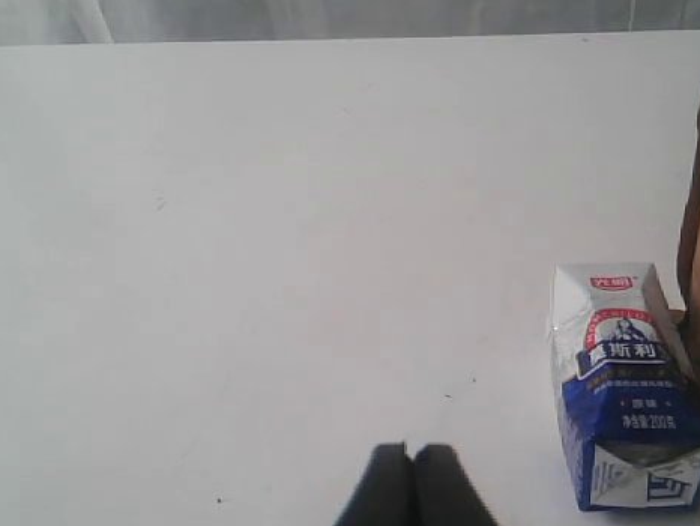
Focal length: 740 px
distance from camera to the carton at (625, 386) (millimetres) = 263
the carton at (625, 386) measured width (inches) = 2
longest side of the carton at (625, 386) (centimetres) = 11
